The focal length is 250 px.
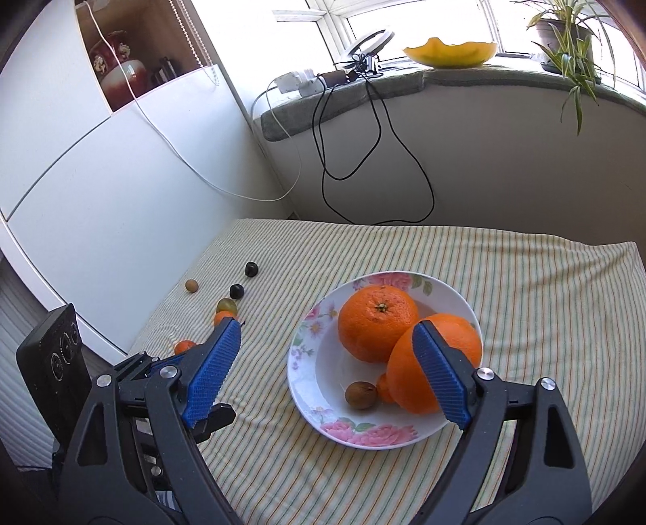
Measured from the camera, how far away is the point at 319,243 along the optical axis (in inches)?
15.45

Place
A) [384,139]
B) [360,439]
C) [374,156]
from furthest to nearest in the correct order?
1. [374,156]
2. [384,139]
3. [360,439]

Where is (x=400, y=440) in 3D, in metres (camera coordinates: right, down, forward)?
(0.056, 0.134, 0.138)

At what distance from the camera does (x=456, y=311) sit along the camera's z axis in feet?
0.661

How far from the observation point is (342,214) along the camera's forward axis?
25.48 inches

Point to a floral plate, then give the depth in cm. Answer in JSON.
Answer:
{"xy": [307, 376], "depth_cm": 21.5}

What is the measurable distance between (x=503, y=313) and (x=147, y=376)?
35.0 centimetres

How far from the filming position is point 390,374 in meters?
0.156

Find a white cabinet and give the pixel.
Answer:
(101,202)

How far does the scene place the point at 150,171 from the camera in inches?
16.02

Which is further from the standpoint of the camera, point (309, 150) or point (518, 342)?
point (309, 150)

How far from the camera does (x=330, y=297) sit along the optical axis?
26.6 centimetres

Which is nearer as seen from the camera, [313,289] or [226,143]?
[313,289]

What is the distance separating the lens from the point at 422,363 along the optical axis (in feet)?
0.316

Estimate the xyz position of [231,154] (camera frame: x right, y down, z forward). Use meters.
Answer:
(-0.234, -0.258, 0.569)

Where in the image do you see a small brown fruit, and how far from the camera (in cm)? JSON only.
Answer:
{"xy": [360, 395], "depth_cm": 18.0}

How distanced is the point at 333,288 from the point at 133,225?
1.378ft

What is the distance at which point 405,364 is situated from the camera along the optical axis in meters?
0.145

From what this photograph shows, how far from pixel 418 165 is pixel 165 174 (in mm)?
532

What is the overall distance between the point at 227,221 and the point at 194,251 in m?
0.117
